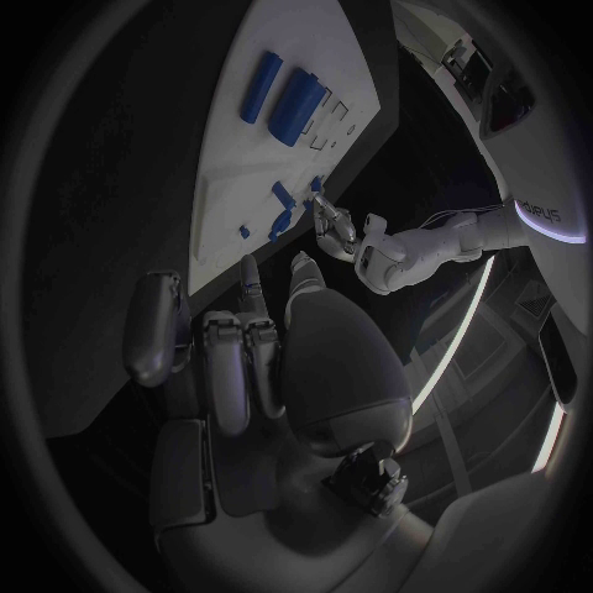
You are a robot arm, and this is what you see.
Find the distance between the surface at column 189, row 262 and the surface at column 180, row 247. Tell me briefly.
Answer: 3.6 centimetres
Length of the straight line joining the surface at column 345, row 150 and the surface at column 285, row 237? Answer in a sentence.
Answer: The distance is about 32.5 centimetres.
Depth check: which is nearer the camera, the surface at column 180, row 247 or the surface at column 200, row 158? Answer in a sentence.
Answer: The surface at column 200, row 158 sits closer.
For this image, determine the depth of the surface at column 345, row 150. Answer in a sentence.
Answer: That's 32.8 centimetres.
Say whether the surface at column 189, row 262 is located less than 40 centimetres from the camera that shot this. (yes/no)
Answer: Yes
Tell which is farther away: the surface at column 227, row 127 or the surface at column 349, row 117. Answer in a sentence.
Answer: My answer is the surface at column 349, row 117.
